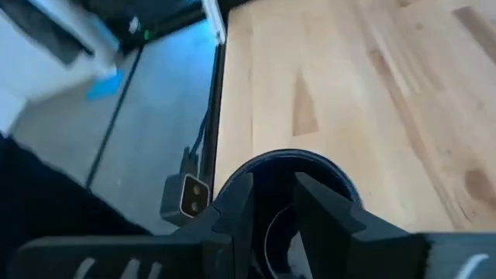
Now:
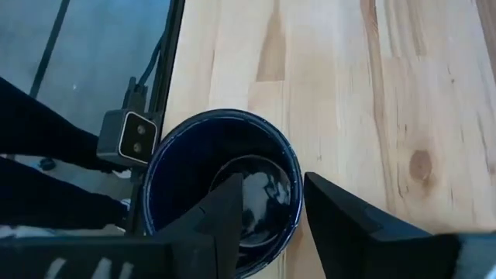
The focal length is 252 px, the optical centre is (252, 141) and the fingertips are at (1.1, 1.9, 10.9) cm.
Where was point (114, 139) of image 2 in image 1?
[176, 199]
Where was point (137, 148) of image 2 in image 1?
[194, 207]
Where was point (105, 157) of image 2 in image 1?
[167, 217]
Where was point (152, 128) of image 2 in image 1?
[204, 189]
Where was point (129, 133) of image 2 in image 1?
[187, 194]
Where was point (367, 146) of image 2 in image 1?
[415, 175]
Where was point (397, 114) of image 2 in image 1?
[435, 142]
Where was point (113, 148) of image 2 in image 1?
[176, 207]
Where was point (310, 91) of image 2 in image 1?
[344, 136]
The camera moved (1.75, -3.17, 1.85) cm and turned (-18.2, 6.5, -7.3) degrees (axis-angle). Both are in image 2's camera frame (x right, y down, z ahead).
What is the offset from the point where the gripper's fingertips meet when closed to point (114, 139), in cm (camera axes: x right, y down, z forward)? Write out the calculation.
Match in image 1: (176, 199)
Lens distortion: small
Corrected for the turn = (176, 199) rotated by (18.2, -6.5, 7.3) degrees = (143, 107)
Disparity in y = 107 - 139 = -32 px
Pixels from centre = 107 - 141 = -34 px
Depth = (focal length * move down - pixels from centre * move ahead) / disparity = (252 * (-3.17) - (-34) * 1.85) / (-32) = (-798.84 - (-62.9)) / (-32) = -735.94 / (-32) = 23.0 cm
Right of the camera = (x - centre x) * depth / focal length = (114 - 252) * 23.0 / 252 = -12.6 cm
Down from the camera = (y - centre y) * depth / focal length = (139 - 141) * 23.0 / 252 = -0.2 cm
From the fingertips = (right, down, depth) - fingertips = (-12.6, -0.2, 23.0) - (1.1, 1.9, 10.9) = (-13.7, -2.1, 12.1) cm
Would closing now pinch that exact spot? no
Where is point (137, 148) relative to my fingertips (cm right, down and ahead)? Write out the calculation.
Match in image 1: (194, 207)
Lens distortion: small
Corrected for the turn = (194, 207) rotated by (18.2, -6.5, 7.3) degrees = (162, 117)
Disparity in y = 117 - 148 = -31 px
Pixels from centre = 117 - 141 = -24 px
Depth = (focal length * move down - pixels from centre * move ahead) / disparity = (252 * (-3.17) - (-24) * 1.85) / (-31) = (-798.84 - (-44.4)) / (-31) = -754.44 / (-31) = 24.3 cm
Right of the camera = (x - centre x) * depth / focal length = (137 - 252) * 24.3 / 252 = -11.1 cm
Down from the camera = (y - centre y) * depth / focal length = (148 - 141) * 24.3 / 252 = 0.7 cm
From the fingertips = (right, down, depth) - fingertips = (-11.1, 0.7, 24.3) - (1.1, 1.9, 10.9) = (-12.2, -1.2, 13.4) cm
Would closing now pinch that exact spot? no
